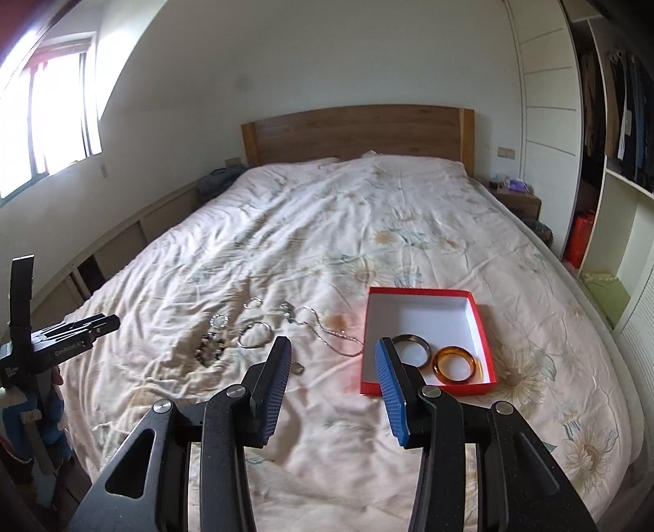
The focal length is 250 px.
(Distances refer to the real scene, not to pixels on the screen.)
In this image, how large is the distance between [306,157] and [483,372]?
6.358 feet

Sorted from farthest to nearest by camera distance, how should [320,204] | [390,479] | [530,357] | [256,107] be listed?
1. [256,107]
2. [320,204]
3. [530,357]
4. [390,479]

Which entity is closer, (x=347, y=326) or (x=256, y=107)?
(x=347, y=326)

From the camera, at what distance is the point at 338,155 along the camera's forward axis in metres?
1.797

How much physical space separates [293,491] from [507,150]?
2.368 meters

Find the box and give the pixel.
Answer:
[370, 323]

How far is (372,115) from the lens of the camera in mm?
1585

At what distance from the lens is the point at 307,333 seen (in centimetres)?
45.8

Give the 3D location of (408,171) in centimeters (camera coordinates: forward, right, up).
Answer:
(136.1, 45.1, 63.9)

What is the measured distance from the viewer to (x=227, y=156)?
1.970m

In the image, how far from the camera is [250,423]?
66 mm

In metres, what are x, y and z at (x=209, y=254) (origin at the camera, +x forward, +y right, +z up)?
(0.746, -0.399, 0.078)

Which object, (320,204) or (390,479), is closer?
(390,479)

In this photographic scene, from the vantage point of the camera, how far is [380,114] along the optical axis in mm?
1567

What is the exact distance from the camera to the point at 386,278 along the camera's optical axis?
55.9 cm

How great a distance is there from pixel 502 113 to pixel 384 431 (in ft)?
7.392

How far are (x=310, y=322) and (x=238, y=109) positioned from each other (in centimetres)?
211.2

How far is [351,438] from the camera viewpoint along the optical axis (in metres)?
0.288
